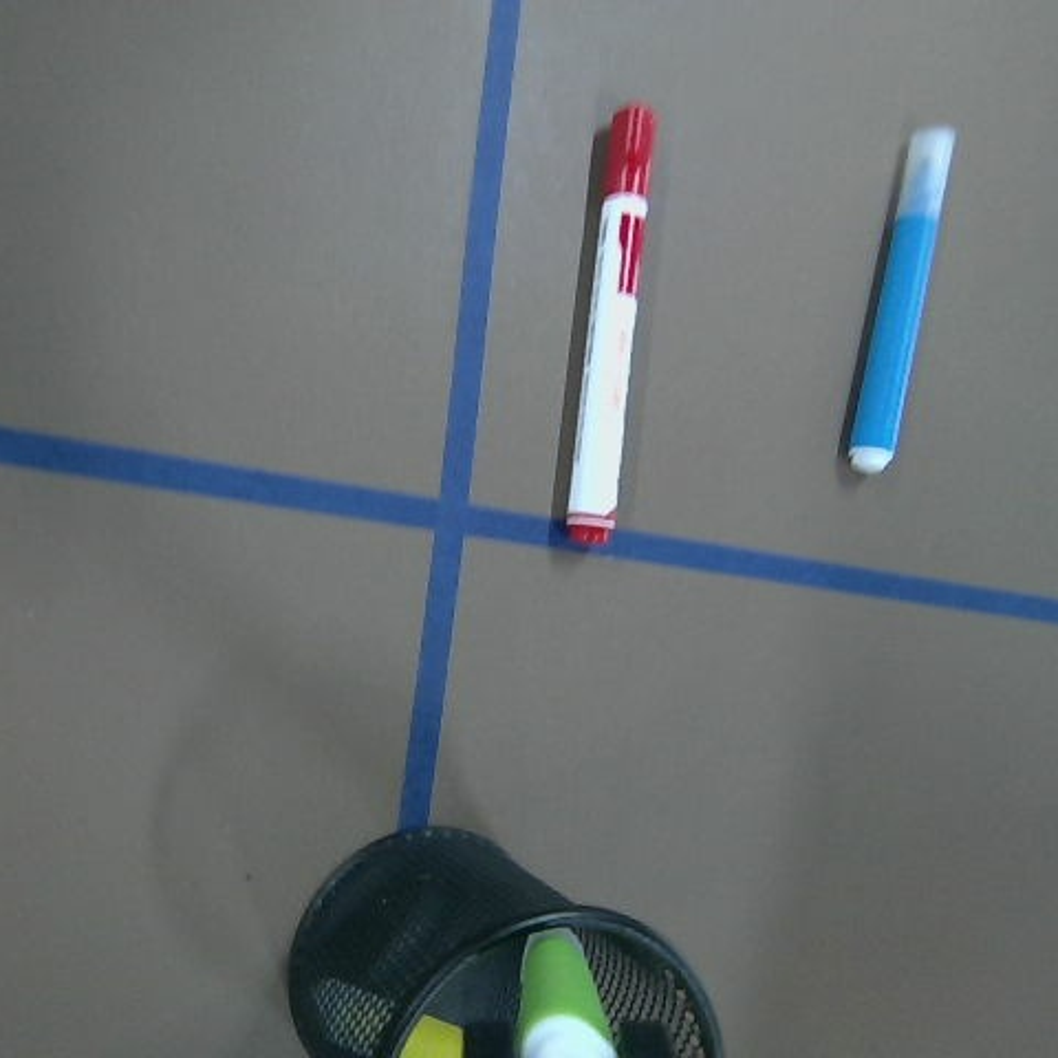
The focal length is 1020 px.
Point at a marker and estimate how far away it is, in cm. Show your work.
Location: (929, 153)
Endpoints: (868, 471), (936, 126)
Apparent span = √((936 − 868)² + (471 − 126)²) = 352 px
Actual span ≈ 14.0 cm
Depth = focal length × actual span ÷ apparent span = 1020 × 14.0 ÷ 352 = 40.6 cm
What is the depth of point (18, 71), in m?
0.28
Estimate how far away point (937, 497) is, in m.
0.40
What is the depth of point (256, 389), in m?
0.30
